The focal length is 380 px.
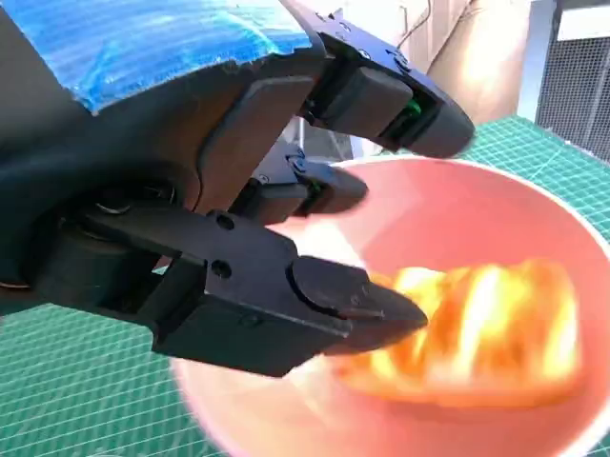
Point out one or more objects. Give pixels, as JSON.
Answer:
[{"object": "bread", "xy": [486, 325]}]

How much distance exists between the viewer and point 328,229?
0.842ft

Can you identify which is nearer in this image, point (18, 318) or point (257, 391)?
point (257, 391)

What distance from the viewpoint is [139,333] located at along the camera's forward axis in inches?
12.47

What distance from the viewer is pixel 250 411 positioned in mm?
162

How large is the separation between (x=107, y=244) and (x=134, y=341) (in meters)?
0.29

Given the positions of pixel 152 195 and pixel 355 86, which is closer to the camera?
pixel 152 195

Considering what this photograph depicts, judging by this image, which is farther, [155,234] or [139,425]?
[139,425]

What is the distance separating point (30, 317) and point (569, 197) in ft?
1.68

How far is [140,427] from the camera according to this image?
249 millimetres

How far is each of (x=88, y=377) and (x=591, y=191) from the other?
44.9 centimetres

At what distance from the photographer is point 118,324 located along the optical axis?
0.33m

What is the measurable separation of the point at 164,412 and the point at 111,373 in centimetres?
6.7

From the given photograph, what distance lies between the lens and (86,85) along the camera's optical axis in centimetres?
5.0

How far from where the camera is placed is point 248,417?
6.17 inches

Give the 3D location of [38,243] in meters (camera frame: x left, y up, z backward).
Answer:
(0.041, -0.002, -0.058)

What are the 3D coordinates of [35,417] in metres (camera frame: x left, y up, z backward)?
(0.198, -0.138, -0.273)

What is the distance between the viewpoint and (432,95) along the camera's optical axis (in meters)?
0.12
